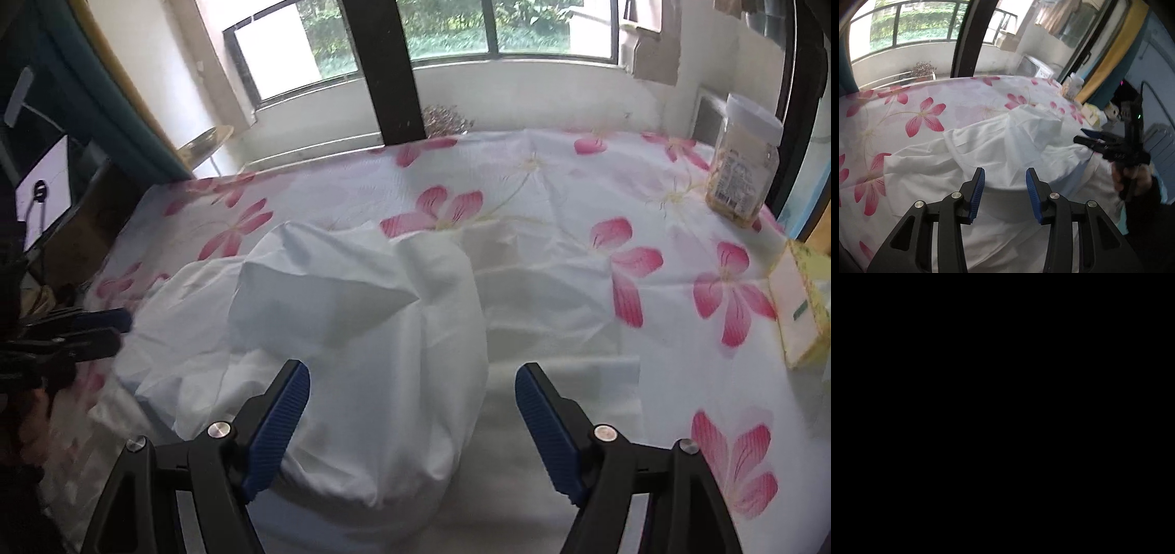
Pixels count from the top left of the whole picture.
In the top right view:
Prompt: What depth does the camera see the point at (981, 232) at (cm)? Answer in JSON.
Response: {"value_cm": 12.4}

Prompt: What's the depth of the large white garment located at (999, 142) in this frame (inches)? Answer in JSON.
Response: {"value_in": 6.5}

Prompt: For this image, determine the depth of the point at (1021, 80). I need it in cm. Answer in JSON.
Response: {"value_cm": 44.1}

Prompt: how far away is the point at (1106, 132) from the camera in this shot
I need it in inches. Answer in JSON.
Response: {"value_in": 9.4}

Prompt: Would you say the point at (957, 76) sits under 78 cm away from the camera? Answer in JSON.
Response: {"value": true}

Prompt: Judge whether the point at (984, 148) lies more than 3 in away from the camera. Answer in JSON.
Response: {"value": true}

